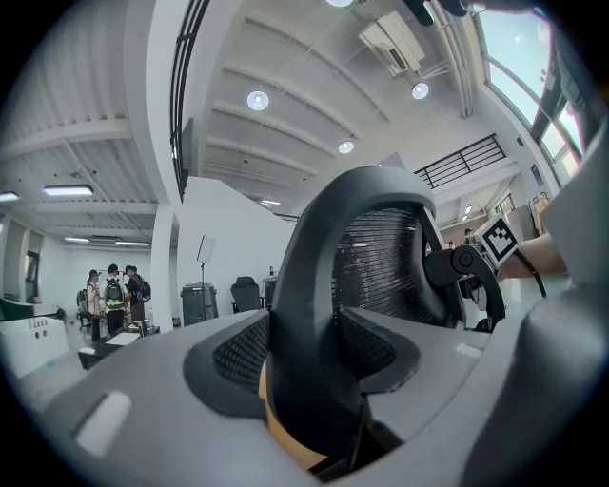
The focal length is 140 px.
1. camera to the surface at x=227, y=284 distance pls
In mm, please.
2724
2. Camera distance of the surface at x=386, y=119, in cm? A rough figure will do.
393
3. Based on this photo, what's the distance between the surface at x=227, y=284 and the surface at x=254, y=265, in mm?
725
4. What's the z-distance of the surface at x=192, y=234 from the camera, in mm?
2557
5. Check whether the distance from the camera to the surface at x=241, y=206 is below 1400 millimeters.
no
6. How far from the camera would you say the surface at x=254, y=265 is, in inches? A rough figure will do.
125
